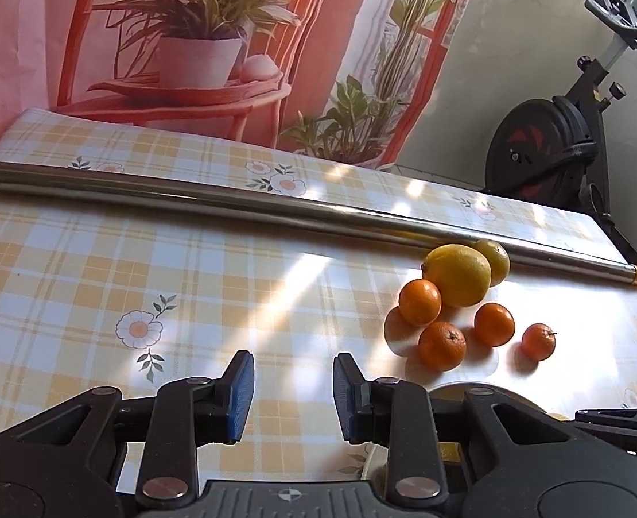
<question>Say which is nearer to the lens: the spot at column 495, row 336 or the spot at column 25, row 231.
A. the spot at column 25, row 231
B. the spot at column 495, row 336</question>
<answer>A.</answer>
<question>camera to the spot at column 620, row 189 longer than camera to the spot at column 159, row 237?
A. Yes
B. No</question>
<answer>A.</answer>
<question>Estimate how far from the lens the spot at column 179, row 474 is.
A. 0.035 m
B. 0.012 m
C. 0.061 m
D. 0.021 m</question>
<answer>C.</answer>
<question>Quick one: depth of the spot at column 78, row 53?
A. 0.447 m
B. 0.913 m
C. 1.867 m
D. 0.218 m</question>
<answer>A.</answer>
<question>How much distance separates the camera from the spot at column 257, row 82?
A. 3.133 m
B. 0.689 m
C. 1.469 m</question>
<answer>B.</answer>
